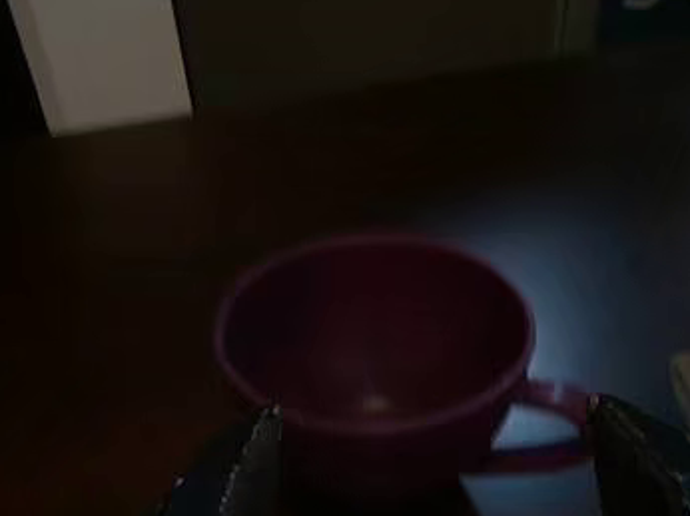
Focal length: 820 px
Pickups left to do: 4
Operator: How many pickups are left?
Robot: There are 4 pickups left.
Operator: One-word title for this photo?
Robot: Cup
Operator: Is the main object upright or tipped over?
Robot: It is upright.
Operator: Compute the depth of the point at column 84, row 481 in camera coordinates. In inches, please.
Robot: 10.8 in
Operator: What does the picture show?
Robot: A dark pinkish-red cup with a handle sits between the gripper's fingers on a dark surface, with a pale, box-like object behind it.
Operator: the depth at the cup at column 373, row 351 in inches?
Robot: 11.2 in
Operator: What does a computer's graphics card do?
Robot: It produces the images that are sent to the display.
